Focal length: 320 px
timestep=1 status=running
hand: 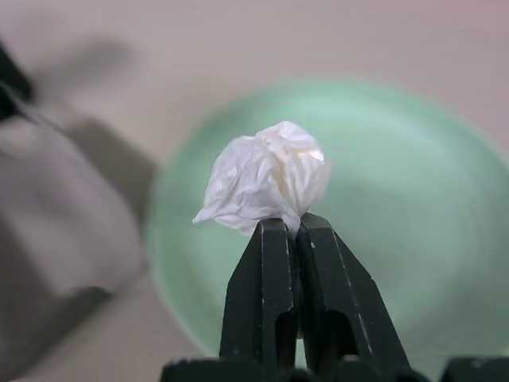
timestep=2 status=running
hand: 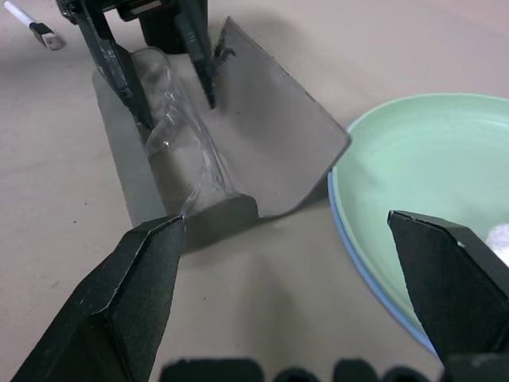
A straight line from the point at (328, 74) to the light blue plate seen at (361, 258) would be 18.7cm long.
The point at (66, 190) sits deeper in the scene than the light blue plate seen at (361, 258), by 5.1cm.
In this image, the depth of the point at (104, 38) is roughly 16.9cm.
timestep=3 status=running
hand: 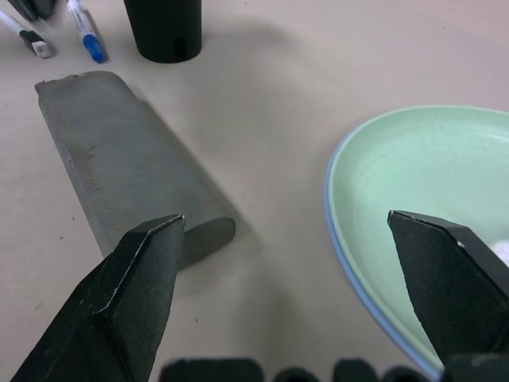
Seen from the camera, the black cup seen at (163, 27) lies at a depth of 24.2cm.
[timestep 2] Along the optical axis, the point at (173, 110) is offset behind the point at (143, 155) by 3.7cm.
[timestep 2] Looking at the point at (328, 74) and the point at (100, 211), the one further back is the point at (328, 74).
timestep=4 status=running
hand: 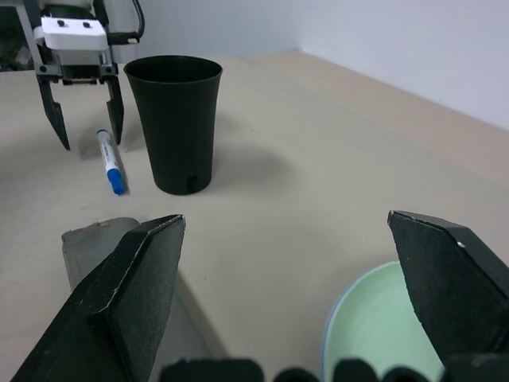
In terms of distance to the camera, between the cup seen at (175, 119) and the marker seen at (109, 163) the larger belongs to the marker.
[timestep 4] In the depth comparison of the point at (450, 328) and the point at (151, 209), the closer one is the point at (450, 328).
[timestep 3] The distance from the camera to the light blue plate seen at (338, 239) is 13.6cm.
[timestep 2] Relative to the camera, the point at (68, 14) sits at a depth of 17.0cm.
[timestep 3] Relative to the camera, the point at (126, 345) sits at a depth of 6.3cm.
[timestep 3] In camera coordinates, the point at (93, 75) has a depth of 20.5cm.
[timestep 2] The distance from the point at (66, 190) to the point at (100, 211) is 2.7cm.
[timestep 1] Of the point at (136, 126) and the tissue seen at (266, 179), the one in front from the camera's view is the tissue seen at (266, 179).
